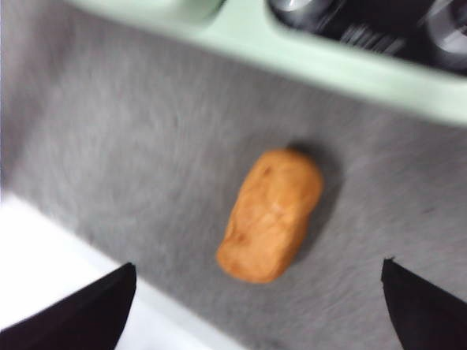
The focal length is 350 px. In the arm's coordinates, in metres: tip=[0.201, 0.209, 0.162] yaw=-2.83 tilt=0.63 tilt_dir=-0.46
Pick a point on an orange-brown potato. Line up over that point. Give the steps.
Orange-brown potato: at (281, 189)
Where the gripper would land: (348, 241)
Offset right in the picture ~ -0.028 m
Offset up in the picture ~ 0.032 m
Picture right, in the arm's axes = (cos(yaw), sin(yaw)) = (cos(-2.83), sin(-2.83)) = (-0.952, -0.307)
Picture up, in the arm's axes = (-sin(yaw), cos(yaw)) = (0.307, -0.952)
Move = offset right * picture right + offset up * picture up = -0.028 * (-0.952, -0.307) + 0.032 * (0.307, -0.952) = (0.036, -0.022) m
Goal = tip + move = (0.201, 0.209) + (0.036, -0.022) = (0.237, 0.187) m
Length of the move = sqrt(0.036**2 + (-0.022)**2) = 0.042 m
Lined up before the move (within 0.02 m)? 0.042 >= 0.02, so no
